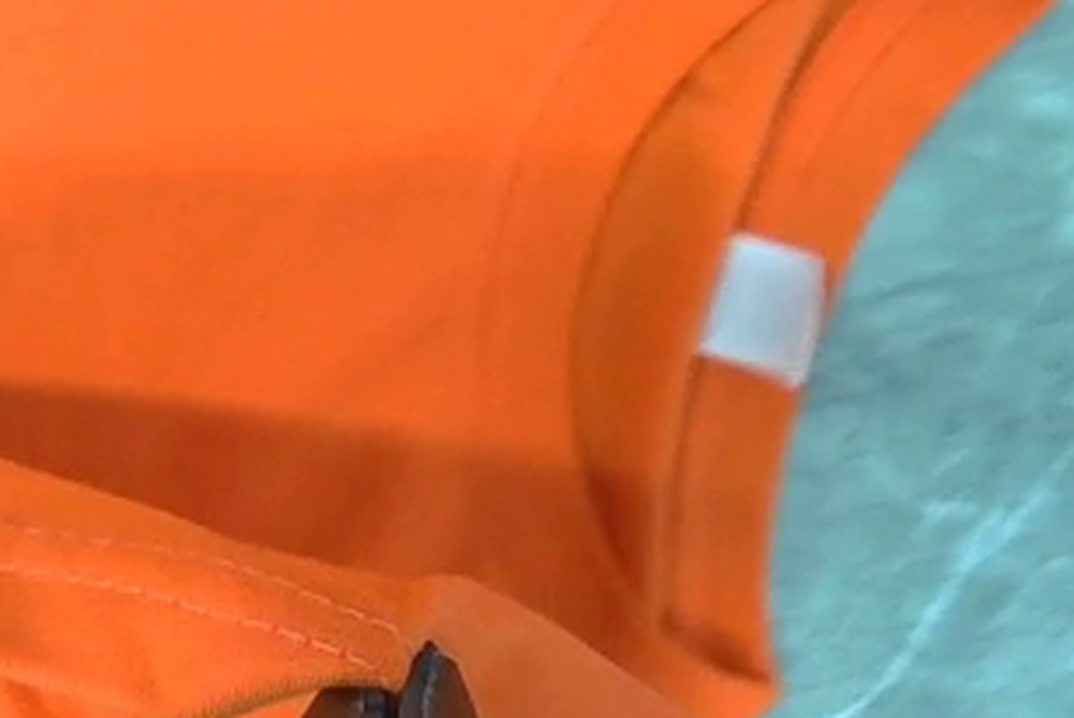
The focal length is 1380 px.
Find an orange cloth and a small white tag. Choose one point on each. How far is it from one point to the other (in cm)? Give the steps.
Orange cloth: at (12, 211), depth ≈ 26.7 cm
Small white tag: at (764, 316), depth ≈ 29.1 cm
Offset in the image plane ≈ 15.3 cm
Depth offset = 29.1 − 26.7 = 2.4 cm
Total distance = √(offset in the image plane² + depth offset²) = √(15.3² + 2.4²) = 15.5 cm
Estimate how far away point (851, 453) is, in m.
0.31
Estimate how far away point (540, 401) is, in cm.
28.8
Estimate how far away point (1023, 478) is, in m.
0.32
